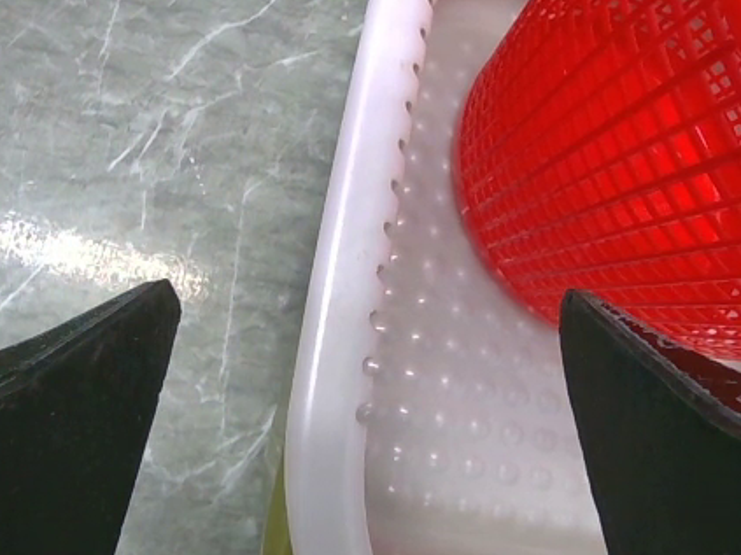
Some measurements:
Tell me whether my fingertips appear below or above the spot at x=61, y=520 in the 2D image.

above

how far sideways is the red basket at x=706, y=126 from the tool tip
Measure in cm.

right: 8.2 cm

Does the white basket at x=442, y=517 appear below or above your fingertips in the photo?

below

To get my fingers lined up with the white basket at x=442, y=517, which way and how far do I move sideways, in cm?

right: 3.0 cm

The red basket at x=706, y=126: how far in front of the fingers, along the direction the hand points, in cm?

4.2 cm

